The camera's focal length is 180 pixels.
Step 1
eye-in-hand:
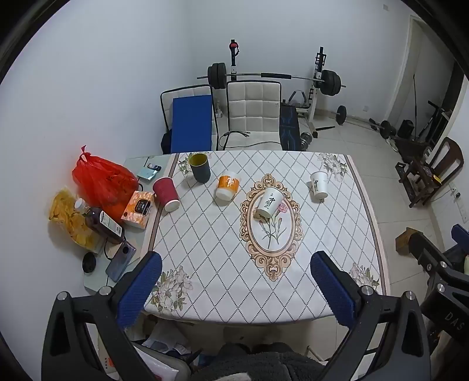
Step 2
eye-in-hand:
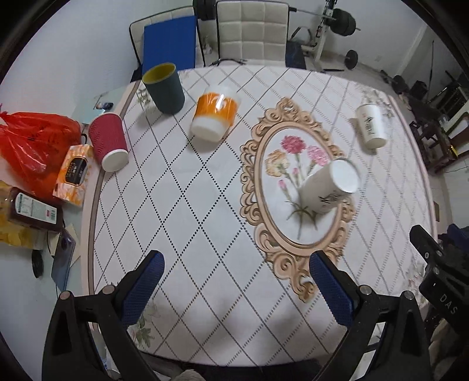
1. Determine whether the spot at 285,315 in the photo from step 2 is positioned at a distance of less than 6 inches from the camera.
No.
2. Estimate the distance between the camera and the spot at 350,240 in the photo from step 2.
The camera's distance to the spot at 350,240 in the photo from step 2 comes out to 10.5 inches.
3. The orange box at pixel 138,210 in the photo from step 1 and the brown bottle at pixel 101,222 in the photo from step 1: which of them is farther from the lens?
Comparing how far the orange box at pixel 138,210 in the photo from step 1 and the brown bottle at pixel 101,222 in the photo from step 1 are from the camera, the farther is the orange box.
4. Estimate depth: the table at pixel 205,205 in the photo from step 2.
The table at pixel 205,205 in the photo from step 2 sits 11.6 inches from the camera.
